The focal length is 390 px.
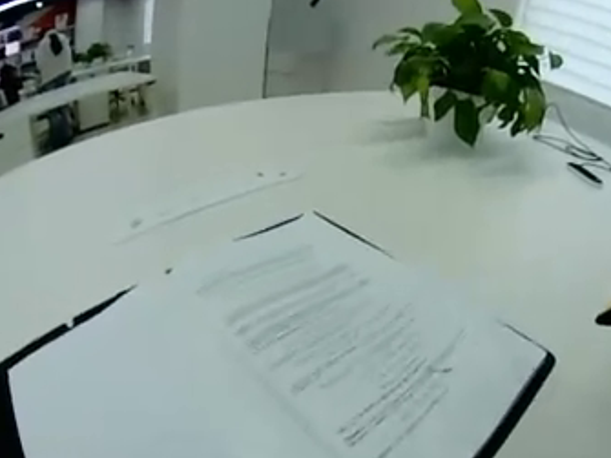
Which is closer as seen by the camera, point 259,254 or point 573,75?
point 259,254

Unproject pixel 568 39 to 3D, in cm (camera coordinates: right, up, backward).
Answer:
(144.6, 126.6, -173.2)

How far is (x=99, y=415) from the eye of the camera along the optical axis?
0.222 m

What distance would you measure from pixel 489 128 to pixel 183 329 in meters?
1.084

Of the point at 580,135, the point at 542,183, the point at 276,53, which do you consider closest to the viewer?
the point at 542,183

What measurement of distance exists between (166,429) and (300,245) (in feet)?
0.748

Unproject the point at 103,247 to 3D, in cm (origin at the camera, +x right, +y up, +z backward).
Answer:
(-24.4, -0.9, -41.7)

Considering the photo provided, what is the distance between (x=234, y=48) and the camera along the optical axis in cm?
271.7

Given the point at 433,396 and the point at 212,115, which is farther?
the point at 212,115

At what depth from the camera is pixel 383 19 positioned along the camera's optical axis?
103.11 inches

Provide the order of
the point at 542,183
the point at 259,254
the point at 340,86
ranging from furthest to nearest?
the point at 340,86, the point at 542,183, the point at 259,254

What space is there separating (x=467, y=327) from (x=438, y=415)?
0.096 meters

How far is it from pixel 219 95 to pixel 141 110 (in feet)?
7.476

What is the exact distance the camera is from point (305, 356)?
0.869ft

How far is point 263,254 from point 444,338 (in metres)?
0.191

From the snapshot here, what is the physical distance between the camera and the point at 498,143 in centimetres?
91.0

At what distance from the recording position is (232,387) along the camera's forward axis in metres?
0.242

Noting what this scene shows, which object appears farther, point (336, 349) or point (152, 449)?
point (336, 349)

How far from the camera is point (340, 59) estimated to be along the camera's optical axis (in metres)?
3.034

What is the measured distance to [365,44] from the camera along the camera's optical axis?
2812mm

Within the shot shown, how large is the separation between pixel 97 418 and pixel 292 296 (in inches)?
7.40

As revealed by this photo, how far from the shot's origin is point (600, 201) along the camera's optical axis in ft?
2.086

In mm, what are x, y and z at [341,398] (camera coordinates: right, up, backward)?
(21, -109, -231)
